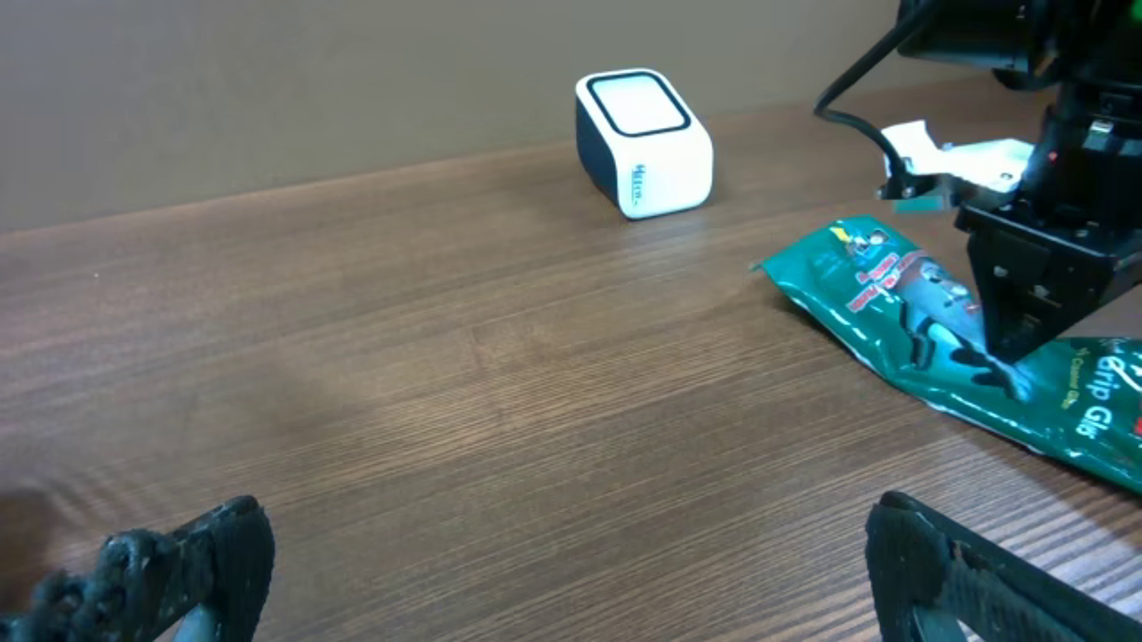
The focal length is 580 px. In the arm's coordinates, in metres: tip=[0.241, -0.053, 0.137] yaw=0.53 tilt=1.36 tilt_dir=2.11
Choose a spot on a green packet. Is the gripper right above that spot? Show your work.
Green packet: at (1057, 402)
Where the gripper would land: below the image
Offset right in the image ≈ 0.243 m
Offset up in the image ≈ 0.152 m
Image right, in the arm's axes = (cos(yaw), sin(yaw)) = (cos(0.53), sin(0.53)) = (0.863, 0.506)
Image up, in the arm's axes = (-sin(yaw), cos(yaw)) = (-0.506, 0.863)
Move = offset right · image right + offset up · image up = 0.243 · (0.863, 0.506) + 0.152 · (-0.506, 0.863) = (0.133, 0.254) m
Goal = tip + move = (0.241, -0.053) + (0.133, 0.254) = (0.374, 0.201) m
Length of the move = √(0.133² + 0.254²) = 0.287 m
Lined up (within 0.02 m)? 0.287 ≥ 0.02, so no
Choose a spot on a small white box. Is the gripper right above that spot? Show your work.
Small white box: at (645, 141)
Where the gripper would land: below the image
Offset right in the image ≈ 0.053 m
Offset up in the image ≈ 0.399 m
Image right, in the arm's axes = (cos(yaw), sin(yaw)) = (cos(0.53), sin(0.53)) = (0.863, 0.506)
Image up, in the arm's axes = (-sin(yaw), cos(yaw)) = (-0.506, 0.863)
Move = offset right · image right + offset up · image up = 0.053 · (0.863, 0.506) + 0.399 · (-0.506, 0.863) = (-0.156, 0.371) m
Goal = tip + move = (0.241, -0.053) + (-0.156, 0.371) = (0.085, 0.318) m
Length of the move = √((-0.156)² + 0.371²) = 0.402 m
Lined up (within 0.02 m)? 0.402 ≥ 0.02, so no
